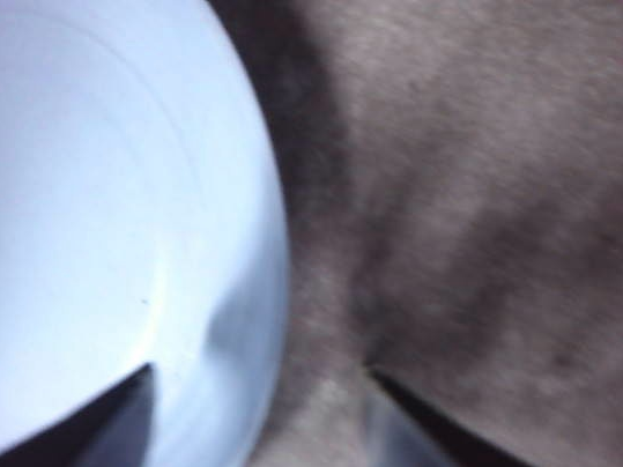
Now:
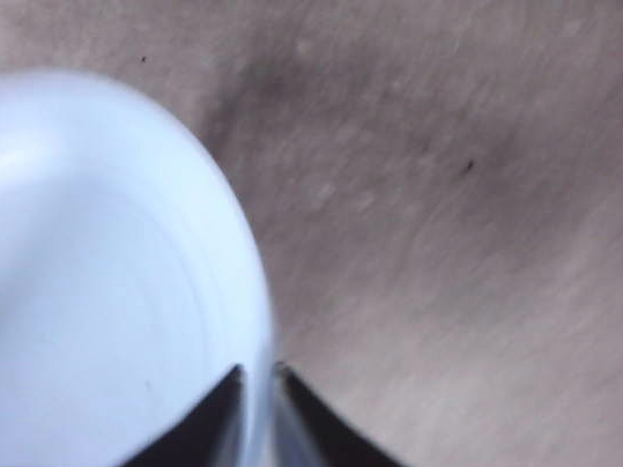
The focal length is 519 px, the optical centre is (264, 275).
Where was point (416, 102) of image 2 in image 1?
[555, 237]
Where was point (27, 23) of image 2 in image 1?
out of view
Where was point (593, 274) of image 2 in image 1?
out of view
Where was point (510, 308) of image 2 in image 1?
out of view
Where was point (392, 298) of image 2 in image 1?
out of view
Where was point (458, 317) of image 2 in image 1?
out of view
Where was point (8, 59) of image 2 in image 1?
out of view
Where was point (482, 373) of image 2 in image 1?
out of view
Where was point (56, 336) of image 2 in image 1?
out of view
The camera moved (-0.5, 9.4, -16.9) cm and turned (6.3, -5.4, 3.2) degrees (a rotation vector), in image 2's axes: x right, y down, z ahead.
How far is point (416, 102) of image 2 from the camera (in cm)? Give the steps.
In image 1: (555, 237)
Lens distortion: small
Corrected for the turn = (555, 237) rotated by (-6.3, 5.4, -3.2) degrees = (621, 275)
Parallax in x = 621 - 416 = 205 px
Pixels from centre = 621 - 264 = 357 px
Depth = (focal length · move right - pixels from centre · move ahead) / parallax = (519 · (-0.5) - 357 · (-16.9)) / 205 = (-259.5 - (-6033.3)) / 205 = 5773.8 / 205 = 28.2 cm
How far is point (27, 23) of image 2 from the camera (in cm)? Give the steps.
In image 1: out of view, so can't triangulate
Depth by eye ≈ 38.5 cm
